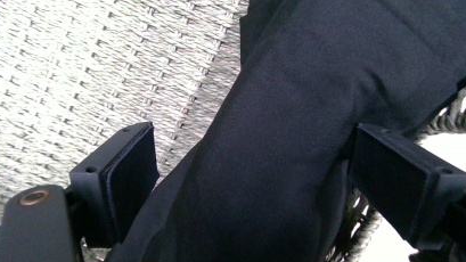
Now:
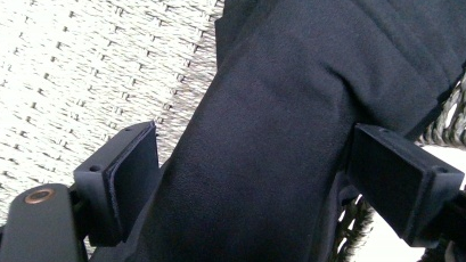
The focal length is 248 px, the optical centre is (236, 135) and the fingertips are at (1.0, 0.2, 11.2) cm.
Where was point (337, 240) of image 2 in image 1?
[351, 225]
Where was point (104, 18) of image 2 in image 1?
[138, 18]
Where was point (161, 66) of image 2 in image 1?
[187, 61]
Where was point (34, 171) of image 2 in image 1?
[75, 155]
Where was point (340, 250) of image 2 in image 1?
[353, 234]
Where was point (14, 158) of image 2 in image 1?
[58, 143]
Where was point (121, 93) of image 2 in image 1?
[151, 86]
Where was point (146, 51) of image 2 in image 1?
[174, 47]
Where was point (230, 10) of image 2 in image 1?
[254, 9]
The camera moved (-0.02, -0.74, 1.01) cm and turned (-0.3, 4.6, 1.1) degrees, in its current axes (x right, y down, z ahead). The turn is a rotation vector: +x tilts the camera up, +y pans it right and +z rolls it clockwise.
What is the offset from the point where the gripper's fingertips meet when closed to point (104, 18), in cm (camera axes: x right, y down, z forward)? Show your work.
Same point in image 1: (138, 18)
Lens distortion: small
Without the rotation = (138, 18) rotated by (0.3, -4.6, -1.1) degrees = (112, 14)
Parallax in x = 112 - 104 = 8 px, too small to triangulate
Depth by eye ≈ 15.1 cm
Right of the camera = (x - centre x) * depth / focal length = (104 - 236) * 15.1 / 248 = -8.0 cm
Down from the camera = (y - centre y) * depth / focal length = (18 - 135) * 15.1 / 248 = -7.1 cm
From the fingertips = (right, down, depth) - fingertips = (-8.0, -7.1, 15.1) - (1.0, 0.2, 11.2) = (-9.0, -7.3, 3.9) cm
Would the fingertips close on that exact spot? no
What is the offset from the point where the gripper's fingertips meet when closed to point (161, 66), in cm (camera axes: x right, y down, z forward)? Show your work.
Same point in image 1: (187, 61)
Lens distortion: small
Without the rotation = (187, 61) rotated by (0.3, -4.6, -1.1) degrees = (164, 59)
Parallax in y = 59 - 66 = -7 px, too small to triangulate
Depth by eye ≈ 15.7 cm
Right of the camera = (x - centre x) * depth / focal length = (161 - 236) * 15.7 / 248 = -4.7 cm
Down from the camera = (y - centre y) * depth / focal length = (66 - 135) * 15.7 / 248 = -4.4 cm
From the fingertips = (right, down, depth) - fingertips = (-4.7, -4.4, 15.7) - (1.0, 0.2, 11.2) = (-5.7, -4.6, 4.5) cm
Would the fingertips close on that exact spot? no
